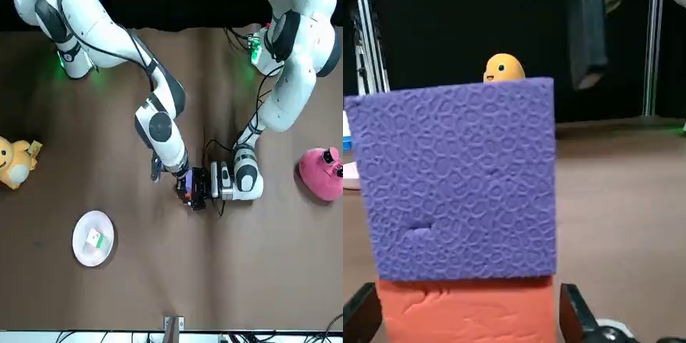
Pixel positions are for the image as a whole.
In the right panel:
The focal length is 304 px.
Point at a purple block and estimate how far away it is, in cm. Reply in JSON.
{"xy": [457, 178], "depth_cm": 9.4}
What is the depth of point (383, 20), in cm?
122.0
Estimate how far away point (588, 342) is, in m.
0.092
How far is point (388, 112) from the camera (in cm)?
8.9
